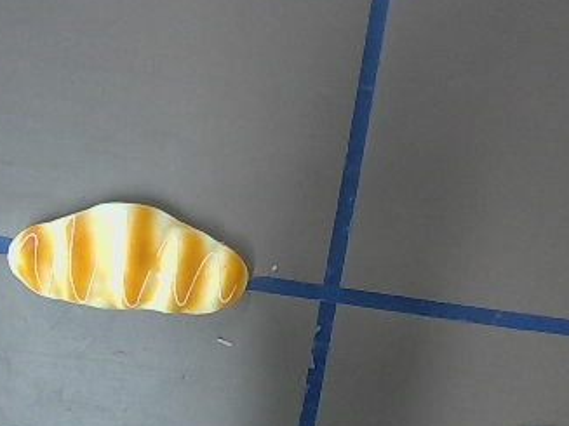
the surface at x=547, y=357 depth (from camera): 48 centimetres.
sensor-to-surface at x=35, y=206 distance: 45 centimetres.
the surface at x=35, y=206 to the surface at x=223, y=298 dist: 12 centimetres.
